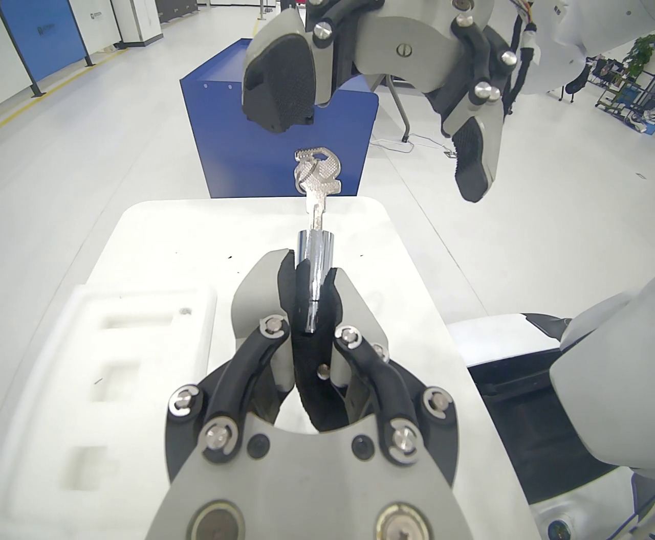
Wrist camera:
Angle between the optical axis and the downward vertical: 41 degrees
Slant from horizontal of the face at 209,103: 88 degrees
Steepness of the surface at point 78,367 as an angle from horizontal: 4 degrees
